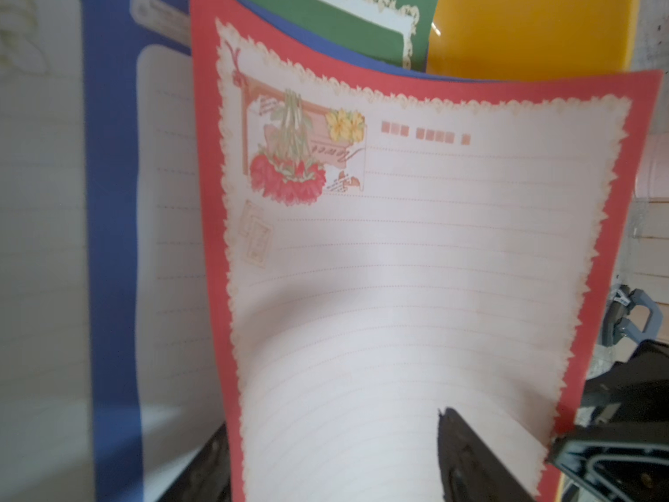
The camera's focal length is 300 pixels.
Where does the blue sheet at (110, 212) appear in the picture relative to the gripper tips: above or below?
above

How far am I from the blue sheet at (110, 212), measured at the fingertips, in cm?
8.6 centimeters

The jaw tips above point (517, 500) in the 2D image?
yes

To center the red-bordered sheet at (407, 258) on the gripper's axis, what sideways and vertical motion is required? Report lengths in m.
right 0.028 meters, up 0.030 meters

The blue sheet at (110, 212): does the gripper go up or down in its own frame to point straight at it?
up

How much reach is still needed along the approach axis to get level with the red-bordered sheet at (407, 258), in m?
0.049 meters

